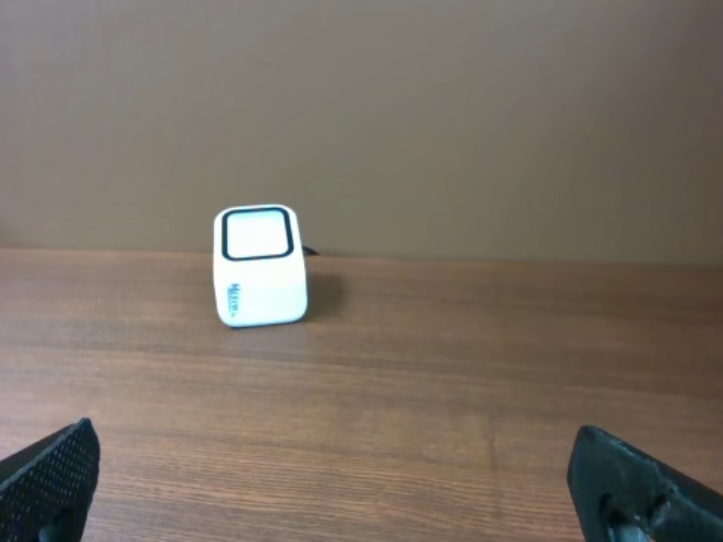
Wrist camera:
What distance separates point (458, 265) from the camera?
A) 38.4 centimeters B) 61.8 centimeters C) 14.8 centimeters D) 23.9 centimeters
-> B)
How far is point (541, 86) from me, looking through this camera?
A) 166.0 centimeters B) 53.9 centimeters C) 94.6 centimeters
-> B)
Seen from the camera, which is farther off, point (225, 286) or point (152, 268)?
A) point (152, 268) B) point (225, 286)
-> A)
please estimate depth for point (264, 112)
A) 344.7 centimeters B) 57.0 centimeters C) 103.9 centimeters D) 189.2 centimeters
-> B)
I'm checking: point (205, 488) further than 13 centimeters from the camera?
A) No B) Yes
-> B)
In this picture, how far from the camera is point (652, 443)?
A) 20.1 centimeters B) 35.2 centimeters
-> B)
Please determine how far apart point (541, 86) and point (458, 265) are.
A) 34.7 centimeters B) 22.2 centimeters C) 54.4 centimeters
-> B)
